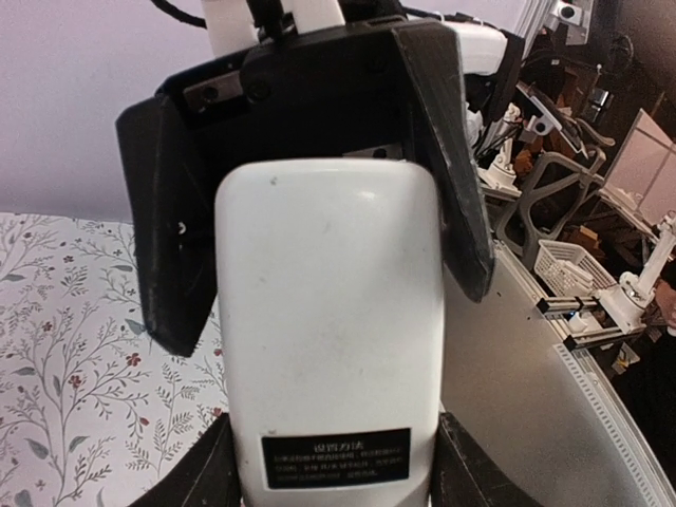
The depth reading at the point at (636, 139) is 100.6 inches.
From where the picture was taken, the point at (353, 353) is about 3.1 inches away.
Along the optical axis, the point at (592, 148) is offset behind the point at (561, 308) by 25.9 inches.
